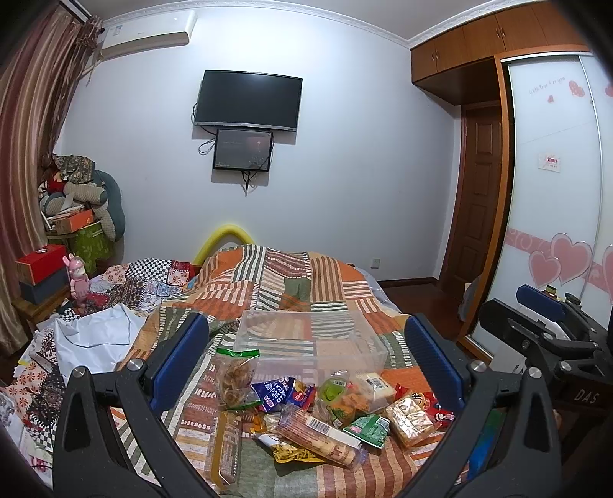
Looking at the TV at pixel (247, 100) and point (413, 234), the one further back is point (413, 234).
Of point (148, 133) and point (389, 158), nearest the camera position is point (148, 133).
The straight-line distance between point (389, 158) and the TV at pixel (247, 100) is 1.3 m.
The z-distance from the camera to point (312, 238) is 1.9 m.
Point (457, 309) is at a depth of 1.8 m.
The image puts point (324, 175) at a depth of 1.8 m.
Along the camera's viewing axis, point (382, 77) is 1.6 m out.
Measured in 3D, the distance from point (324, 175) to point (148, 133) is 1.4 m.
